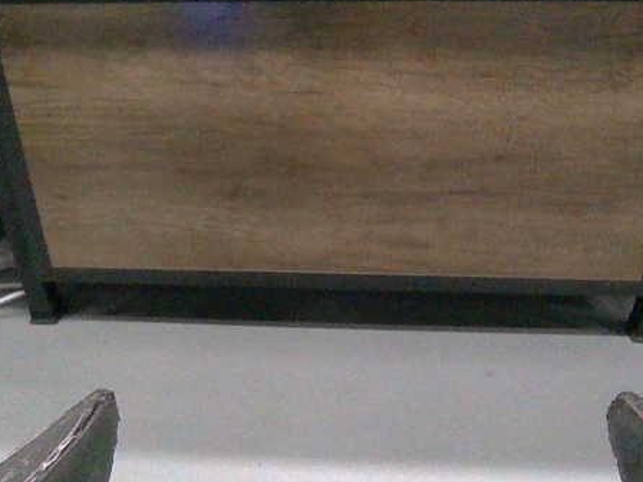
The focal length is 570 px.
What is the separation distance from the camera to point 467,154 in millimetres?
840

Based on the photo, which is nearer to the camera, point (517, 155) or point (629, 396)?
point (629, 396)

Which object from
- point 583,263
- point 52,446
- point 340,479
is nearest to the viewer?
point 52,446

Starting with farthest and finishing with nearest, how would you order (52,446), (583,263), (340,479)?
(583,263) > (340,479) > (52,446)

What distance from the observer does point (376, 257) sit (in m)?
0.93

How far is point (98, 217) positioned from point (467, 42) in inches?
24.03

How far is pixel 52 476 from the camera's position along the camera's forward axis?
75 millimetres

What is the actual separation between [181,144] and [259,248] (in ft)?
0.67

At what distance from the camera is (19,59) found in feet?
2.64

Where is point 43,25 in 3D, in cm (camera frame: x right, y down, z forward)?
(-37.4, -29.1, 78.1)

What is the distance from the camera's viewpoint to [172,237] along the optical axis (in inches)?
36.47

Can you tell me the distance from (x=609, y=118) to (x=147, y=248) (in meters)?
0.72

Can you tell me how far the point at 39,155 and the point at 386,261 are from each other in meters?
0.56

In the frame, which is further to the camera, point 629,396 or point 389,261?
point 389,261

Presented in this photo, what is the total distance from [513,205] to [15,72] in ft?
2.45

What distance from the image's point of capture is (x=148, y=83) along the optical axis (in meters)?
0.81

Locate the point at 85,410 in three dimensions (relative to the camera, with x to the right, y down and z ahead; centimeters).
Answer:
(-3.7, 2.7, 8.7)

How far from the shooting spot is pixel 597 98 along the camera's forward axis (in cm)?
79.8

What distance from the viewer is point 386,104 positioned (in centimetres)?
81.2

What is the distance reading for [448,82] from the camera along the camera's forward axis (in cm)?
79.5

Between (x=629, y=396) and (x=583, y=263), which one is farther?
(x=583, y=263)

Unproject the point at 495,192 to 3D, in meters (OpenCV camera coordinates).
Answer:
(0.260, -0.071, 0.865)

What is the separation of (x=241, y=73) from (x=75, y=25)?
23.0 centimetres
